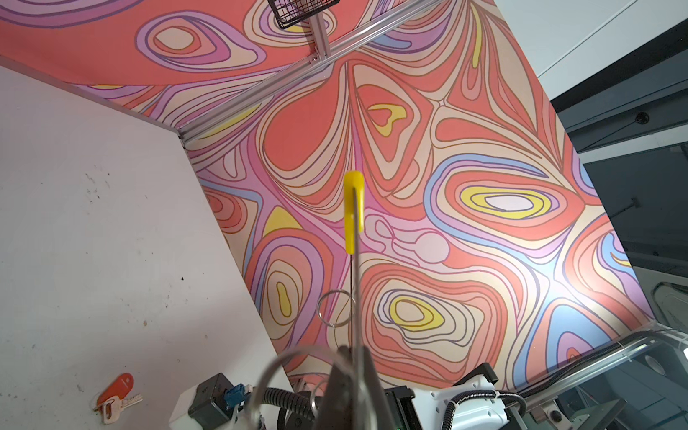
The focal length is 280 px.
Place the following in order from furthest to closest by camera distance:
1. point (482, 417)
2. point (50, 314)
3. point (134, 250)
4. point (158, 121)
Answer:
1. point (158, 121)
2. point (134, 250)
3. point (482, 417)
4. point (50, 314)

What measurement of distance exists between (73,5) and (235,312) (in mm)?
564

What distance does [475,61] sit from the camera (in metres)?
0.752

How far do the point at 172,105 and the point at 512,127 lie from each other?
885 millimetres

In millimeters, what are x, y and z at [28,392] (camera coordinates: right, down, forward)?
(-302, 158, 285)

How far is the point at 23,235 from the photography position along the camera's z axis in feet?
1.094

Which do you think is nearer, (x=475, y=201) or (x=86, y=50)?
(x=86, y=50)

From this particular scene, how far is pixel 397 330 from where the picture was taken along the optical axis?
787 mm

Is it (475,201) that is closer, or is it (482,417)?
(482,417)

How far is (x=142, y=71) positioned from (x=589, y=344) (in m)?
1.227

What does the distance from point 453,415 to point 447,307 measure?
416mm

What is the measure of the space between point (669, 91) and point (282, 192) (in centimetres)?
277.4

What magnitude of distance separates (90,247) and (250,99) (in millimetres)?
536

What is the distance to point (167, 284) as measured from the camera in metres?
0.500

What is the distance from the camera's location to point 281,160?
0.807m

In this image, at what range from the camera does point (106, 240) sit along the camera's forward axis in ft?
1.403

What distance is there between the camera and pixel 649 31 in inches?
57.04

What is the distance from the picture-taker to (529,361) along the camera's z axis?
759 millimetres

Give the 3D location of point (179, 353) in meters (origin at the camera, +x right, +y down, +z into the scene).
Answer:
(-0.261, 0.205, 0.463)

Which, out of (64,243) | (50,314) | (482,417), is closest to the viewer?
(50,314)

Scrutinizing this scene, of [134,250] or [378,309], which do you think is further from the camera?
[378,309]

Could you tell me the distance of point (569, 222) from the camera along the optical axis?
732 mm

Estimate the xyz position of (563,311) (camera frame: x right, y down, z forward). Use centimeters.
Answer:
(58.7, 24.0, 74.6)
